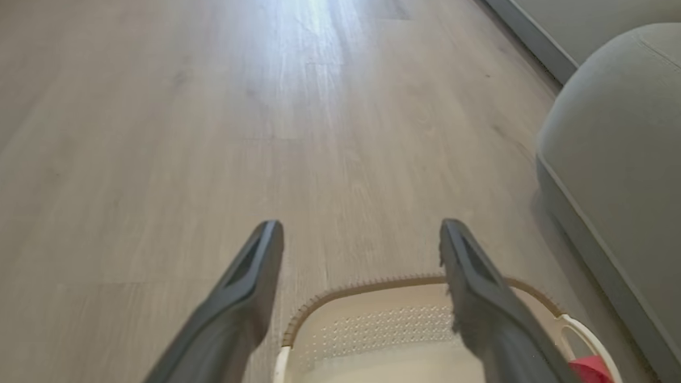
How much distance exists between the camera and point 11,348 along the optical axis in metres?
0.50

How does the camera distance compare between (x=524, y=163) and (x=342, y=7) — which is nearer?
(x=524, y=163)

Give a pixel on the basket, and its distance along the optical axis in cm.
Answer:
(375,326), 43.8 cm

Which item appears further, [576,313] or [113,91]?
[113,91]

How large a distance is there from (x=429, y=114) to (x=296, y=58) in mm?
384

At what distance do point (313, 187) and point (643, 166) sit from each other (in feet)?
1.62

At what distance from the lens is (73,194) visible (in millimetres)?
675

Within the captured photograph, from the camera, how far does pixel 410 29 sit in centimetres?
121.5

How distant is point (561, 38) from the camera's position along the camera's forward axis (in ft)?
3.04

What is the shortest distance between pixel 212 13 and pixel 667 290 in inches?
49.38

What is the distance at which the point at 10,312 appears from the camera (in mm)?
533

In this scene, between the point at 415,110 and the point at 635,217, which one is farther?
the point at 415,110

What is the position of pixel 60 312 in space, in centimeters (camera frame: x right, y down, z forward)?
(-36.5, 15.8, 53.6)

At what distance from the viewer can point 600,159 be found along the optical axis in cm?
50.0

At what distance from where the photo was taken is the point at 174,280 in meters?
0.57

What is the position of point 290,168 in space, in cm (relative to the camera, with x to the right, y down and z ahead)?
(-9.4, -4.4, 74.7)

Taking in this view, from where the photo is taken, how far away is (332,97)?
36.19 inches

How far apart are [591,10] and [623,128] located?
521 millimetres
